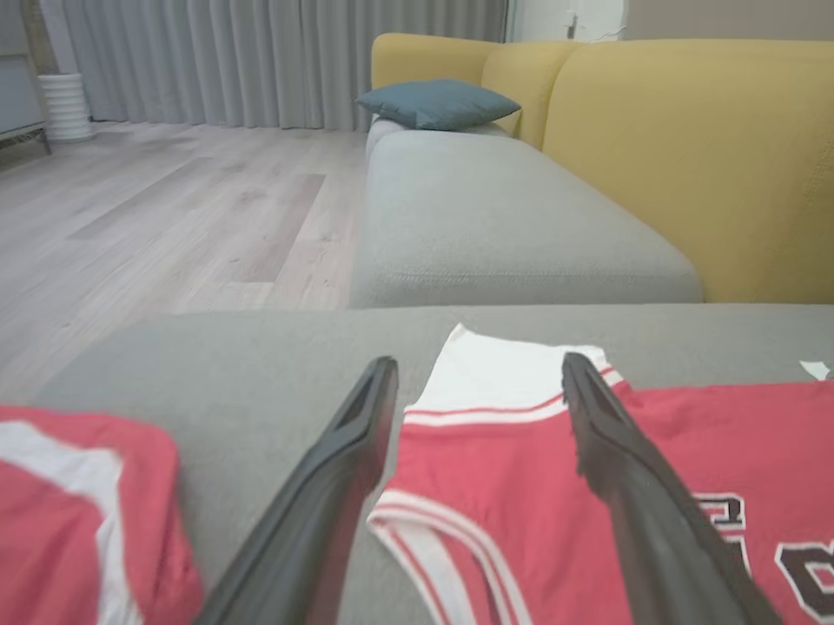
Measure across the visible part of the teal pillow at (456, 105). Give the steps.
Physical size ≈ 62.9 cm
Opposite edges: (360, 105), (518, 105)
Apparent size = 518 − 360 = 158 px
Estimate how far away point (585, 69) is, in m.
1.233
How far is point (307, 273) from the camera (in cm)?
127.0
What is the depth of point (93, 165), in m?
2.051
